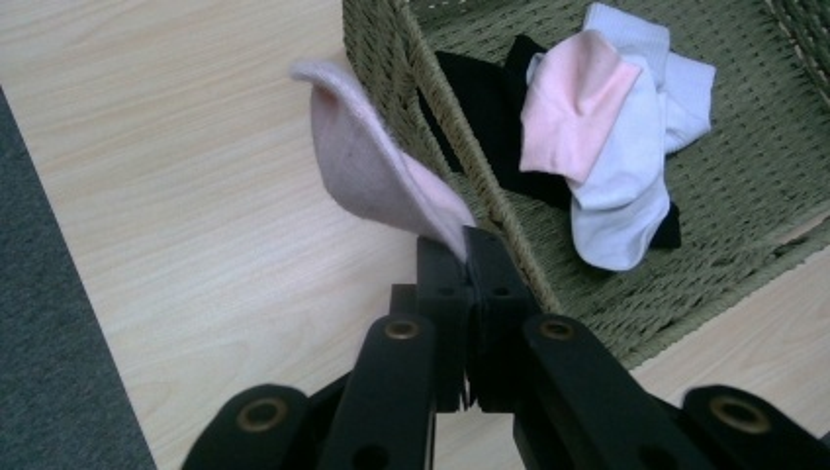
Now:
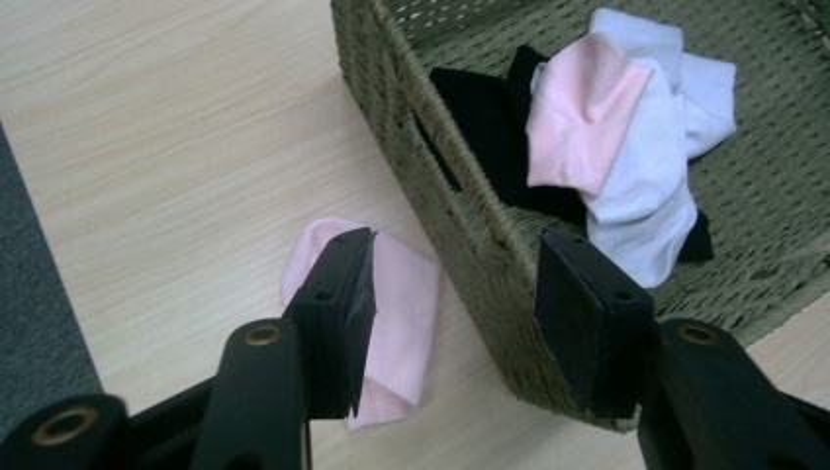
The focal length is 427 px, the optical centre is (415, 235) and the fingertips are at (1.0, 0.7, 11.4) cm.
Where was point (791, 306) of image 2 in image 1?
[743, 290]
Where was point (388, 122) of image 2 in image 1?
[392, 102]
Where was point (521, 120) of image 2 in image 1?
[517, 107]
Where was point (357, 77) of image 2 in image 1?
[362, 55]
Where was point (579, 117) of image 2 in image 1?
[571, 109]
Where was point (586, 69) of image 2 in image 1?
[580, 64]
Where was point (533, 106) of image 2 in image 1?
[529, 96]
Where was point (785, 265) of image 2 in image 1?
[742, 255]
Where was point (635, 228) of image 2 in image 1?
[614, 215]
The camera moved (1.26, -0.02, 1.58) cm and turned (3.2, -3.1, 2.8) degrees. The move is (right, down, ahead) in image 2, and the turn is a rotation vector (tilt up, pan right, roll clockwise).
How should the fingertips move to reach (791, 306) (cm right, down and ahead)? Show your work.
Same point in image 1: (743, 290)
Lens distortion: small
Corrected for the turn = (743, 290) rotated by (-3.2, 3.1, -2.8) degrees = (787, 300)
Shift in y = 300 - 306 = -6 px, too small to triangulate
Depth by eye ≈ 16.6 cm
Right of the camera ≈ 14.8 cm
Down from the camera ≈ 2.8 cm
From the fingertips = (right, down, depth) - fingertips = (14.8, 2.8, 16.6) - (1.0, 0.7, 11.4) = (13.8, 2.1, 5.2) cm
Between the fingers? no
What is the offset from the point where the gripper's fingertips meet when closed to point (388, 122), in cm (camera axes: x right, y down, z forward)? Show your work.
Same point in image 1: (392, 102)
Lens distortion: small
Corrected for the turn = (392, 102) rotated by (-3.2, 3.1, -2.8) degrees = (410, 129)
Shift in x = 410 - 388 = 22 px
Pixels from centre = 410 - 415 = -5 px
Depth = (focal length × move right - pixels from centre × move ahead) / shift = (427 × 1.26 - (-5) × 1.58) / 22 = (538.02 - (-7.9)) / 22 = 545.92 / 22 = 24.8 cm
Right of the camera = (x - centre x) × depth / focal length = (388 - 415) × 24.8 / 427 = -1.6 cm
Down from the camera = (y - centre y) × depth / focal length = (122 - 235) × 24.8 / 427 = -6.6 cm
From the fingertips = (right, down, depth) - fingertips = (-1.6, -6.6, 24.8) - (1.0, 0.7, 11.4) = (-2.6, -7.3, 13.4) cm
Between the fingers? no
